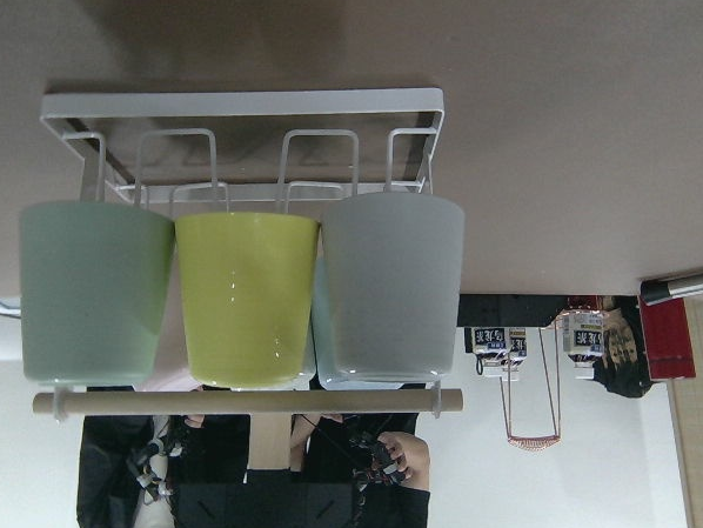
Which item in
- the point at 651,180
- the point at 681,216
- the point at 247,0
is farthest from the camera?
the point at 681,216

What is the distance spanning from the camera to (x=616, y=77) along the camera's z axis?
0.300 metres

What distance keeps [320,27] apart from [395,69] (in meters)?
0.050

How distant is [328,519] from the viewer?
1276 millimetres

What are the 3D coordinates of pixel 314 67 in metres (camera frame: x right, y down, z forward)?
(-0.020, -0.104, 0.289)

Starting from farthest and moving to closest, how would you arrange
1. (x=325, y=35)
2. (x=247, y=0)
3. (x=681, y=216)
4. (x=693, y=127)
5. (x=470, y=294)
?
(x=470, y=294) → (x=681, y=216) → (x=693, y=127) → (x=325, y=35) → (x=247, y=0)

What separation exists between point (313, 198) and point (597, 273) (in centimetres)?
44.5

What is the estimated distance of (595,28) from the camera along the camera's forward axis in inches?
10.32

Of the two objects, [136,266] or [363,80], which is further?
[363,80]

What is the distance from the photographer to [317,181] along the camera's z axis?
42.7 centimetres

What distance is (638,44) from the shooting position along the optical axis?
0.899 ft

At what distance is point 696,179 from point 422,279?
1.006 ft

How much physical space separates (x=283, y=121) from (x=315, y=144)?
3.4 centimetres

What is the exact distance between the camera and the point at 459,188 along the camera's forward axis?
44.2 cm

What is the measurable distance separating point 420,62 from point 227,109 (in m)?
0.108

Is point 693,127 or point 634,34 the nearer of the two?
point 634,34

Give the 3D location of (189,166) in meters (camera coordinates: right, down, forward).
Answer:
(-0.118, -0.071, 0.399)

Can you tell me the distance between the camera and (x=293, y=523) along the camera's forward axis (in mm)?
1267

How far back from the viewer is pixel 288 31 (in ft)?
0.860

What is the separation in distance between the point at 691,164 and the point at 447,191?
17.9 cm

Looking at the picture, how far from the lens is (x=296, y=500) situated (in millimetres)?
1282

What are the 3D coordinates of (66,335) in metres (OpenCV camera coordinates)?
(-0.128, 0.032, 0.244)

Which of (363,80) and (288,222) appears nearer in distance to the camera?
(288,222)
